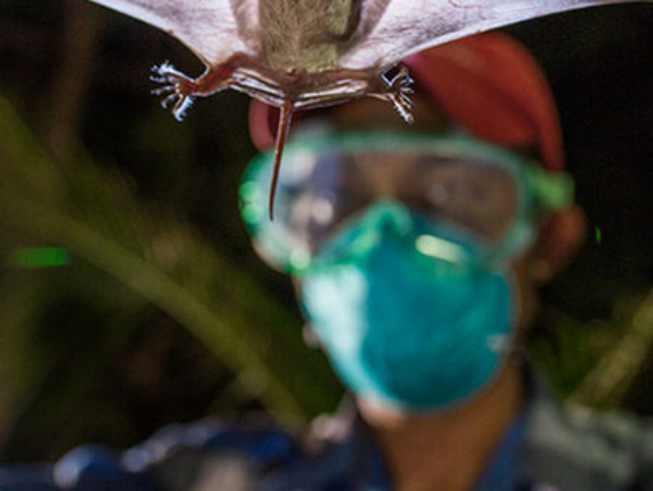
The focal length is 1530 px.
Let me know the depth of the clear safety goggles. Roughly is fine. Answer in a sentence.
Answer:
It's roughly 80 cm from the lens.
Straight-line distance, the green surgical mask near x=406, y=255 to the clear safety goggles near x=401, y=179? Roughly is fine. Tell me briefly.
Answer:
Estimated: 6 cm.
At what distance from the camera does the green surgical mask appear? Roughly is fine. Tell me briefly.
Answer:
76 cm or so.
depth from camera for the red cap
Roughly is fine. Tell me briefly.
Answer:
78 cm, roughly.
